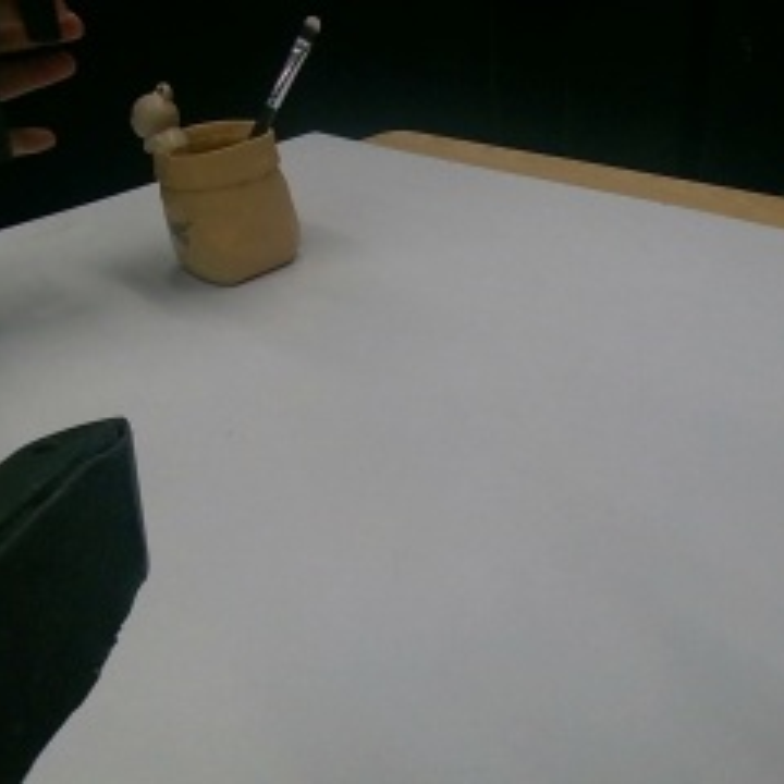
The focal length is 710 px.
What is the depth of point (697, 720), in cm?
17.4
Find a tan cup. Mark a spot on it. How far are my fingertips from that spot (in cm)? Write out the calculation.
Where the fingertips would meet: pixel (479, 433), depth ~ 11.2 cm
Tan cup: pixel (223, 187), depth ~ 39.0 cm
Forward = object depth - fingertip depth = 39.0 - 11.2 = 27.8 cm
Right of the fingertips ~ -11.9 cm
Down from the fingertips ~ -11.9 cm
Distance = sqrt(forward**2 + right**2 + down**2) = sqrt(27.8**2 + (-11.9)**2 + (-11.9)**2) = 32.5 cm
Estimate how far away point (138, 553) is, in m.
0.086
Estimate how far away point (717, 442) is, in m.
0.259
